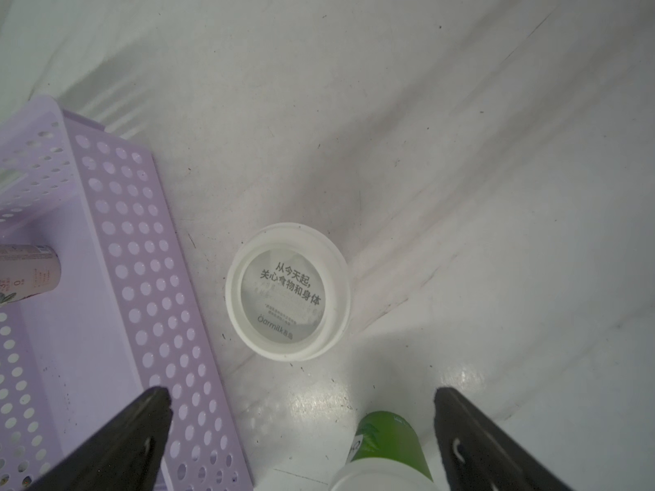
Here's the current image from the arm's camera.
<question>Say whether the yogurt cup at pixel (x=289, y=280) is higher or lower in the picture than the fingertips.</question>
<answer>higher</answer>
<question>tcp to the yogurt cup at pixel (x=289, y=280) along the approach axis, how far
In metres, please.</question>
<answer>0.069</answer>
